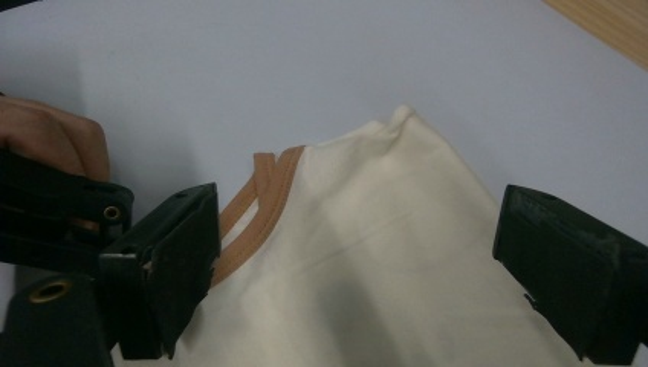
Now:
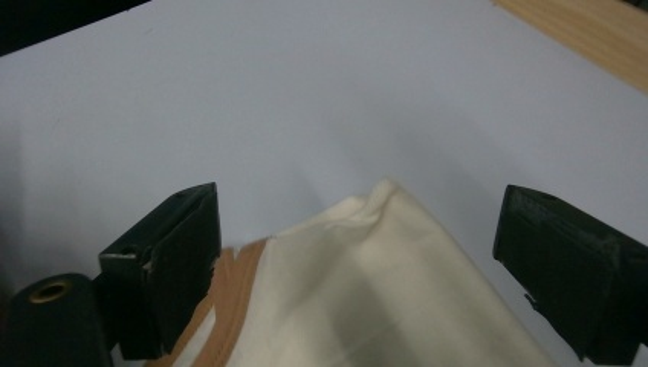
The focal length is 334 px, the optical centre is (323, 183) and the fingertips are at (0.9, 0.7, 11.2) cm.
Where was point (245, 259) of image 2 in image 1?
[286, 159]
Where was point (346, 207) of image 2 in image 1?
[369, 128]
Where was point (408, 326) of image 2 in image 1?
[417, 224]
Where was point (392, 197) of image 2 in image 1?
[409, 118]
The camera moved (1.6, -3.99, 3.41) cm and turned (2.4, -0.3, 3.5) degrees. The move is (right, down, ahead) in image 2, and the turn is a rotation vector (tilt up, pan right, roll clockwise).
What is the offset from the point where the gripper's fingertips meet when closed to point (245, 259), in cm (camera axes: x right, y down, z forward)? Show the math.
Match in image 1: (286, 159)
Lens distortion: small
Corrected for the turn = (286, 159) rotated by (-2.4, 0.3, -3.5) degrees = (287, 175)
Parallax in y = 175 - 259 = -84 px
Pixels from centre = 175 - 183 = -8 px
Depth = (focal length * move down - pixels from centre * move ahead) / parallax = (334 * (-3.99) - (-8) * 3.41) / (-84) = (-1332.66 - (-27.28)) / (-84) = -1305.38 / (-84) = 15.5 cm
Right of the camera = (x - centre x) * depth / focal length = (245 - 323) * 15.5 / 334 = -3.6 cm
Down from the camera = (y - centre y) * depth / focal length = (259 - 183) * 15.5 / 334 = 3.5 cm
Offset = (right, down, depth) - fingertips = (-3.6, 3.5, 15.5) - (0.9, 0.7, 11.2) = (-4.5, 2.8, 4.3) cm
Between the fingers? no
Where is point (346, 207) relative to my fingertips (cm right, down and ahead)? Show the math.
Match in image 1: (369, 128)
Lens distortion: small
Corrected for the turn = (369, 128) rotated by (-2.4, 0.3, -3.5) degrees = (367, 140)
Parallax in y = 140 - 207 = -67 px
Pixels from centre = 140 - 183 = -43 px
Depth = (focal length * move down - pixels from centre * move ahead) / parallax = (334 * (-3.99) - (-43) * 3.41) / (-67) = (-1332.66 - (-146.63)) / (-67) = -1186.03 / (-67) = 17.7 cm
Right of the camera = (x - centre x) * depth / focal length = (346 - 323) * 17.7 / 334 = 1.2 cm
Down from the camera = (y - centre y) * depth / focal length = (207 - 183) * 17.7 / 334 = 1.3 cm
Offset = (right, down, depth) - fingertips = (1.2, 1.3, 17.7) - (0.9, 0.7, 11.2) = (0.3, 0.6, 6.5) cm
Between the fingers? no
